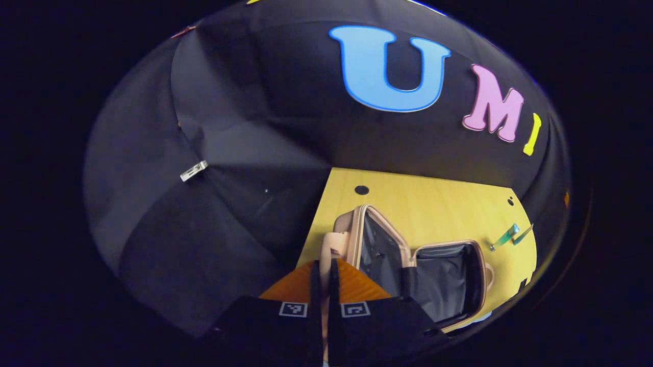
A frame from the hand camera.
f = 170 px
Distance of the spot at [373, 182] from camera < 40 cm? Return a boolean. False
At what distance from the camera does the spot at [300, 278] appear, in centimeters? 10.2 cm
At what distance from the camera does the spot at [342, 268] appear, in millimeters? 120 mm
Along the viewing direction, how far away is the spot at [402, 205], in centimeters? 47.5 cm
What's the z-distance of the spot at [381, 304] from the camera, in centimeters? 6.3 cm
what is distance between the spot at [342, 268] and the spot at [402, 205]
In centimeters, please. 42.2 cm
